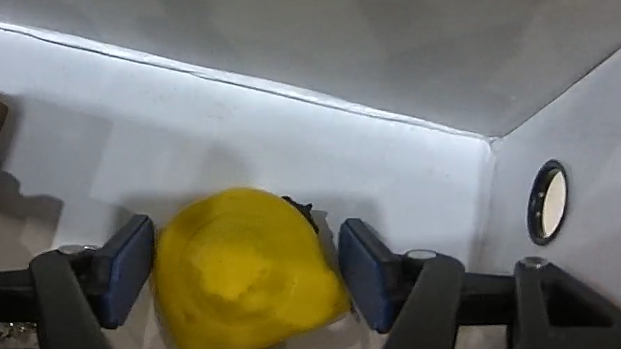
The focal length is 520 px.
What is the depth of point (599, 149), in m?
0.100
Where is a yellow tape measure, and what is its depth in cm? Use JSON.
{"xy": [245, 278], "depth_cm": 12.7}
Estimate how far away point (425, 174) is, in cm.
17.1
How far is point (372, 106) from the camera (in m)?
0.174
